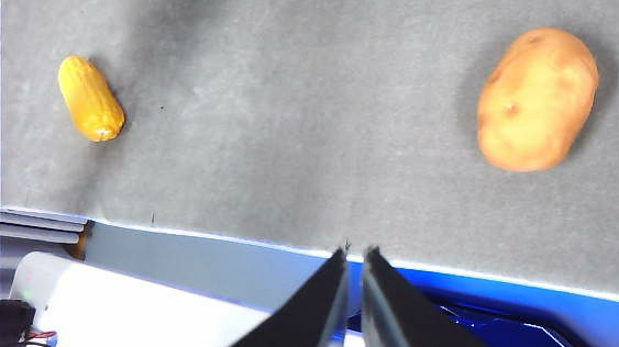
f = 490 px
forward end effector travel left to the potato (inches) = 6.4
